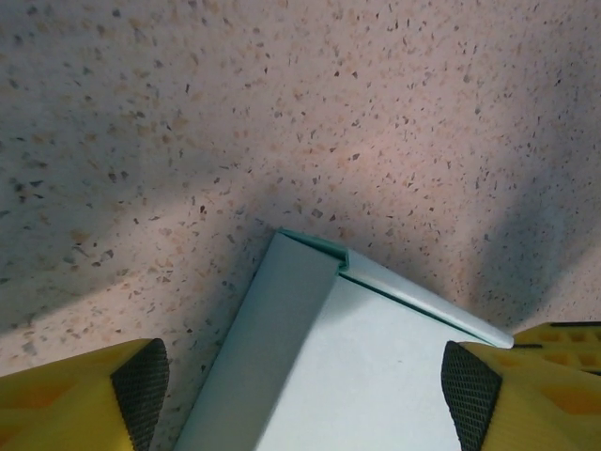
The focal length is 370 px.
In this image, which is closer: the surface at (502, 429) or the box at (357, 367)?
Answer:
the surface at (502, 429)
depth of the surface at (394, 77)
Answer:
5.9 inches
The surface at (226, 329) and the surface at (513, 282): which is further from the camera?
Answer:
the surface at (513, 282)
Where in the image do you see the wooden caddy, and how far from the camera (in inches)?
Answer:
not found
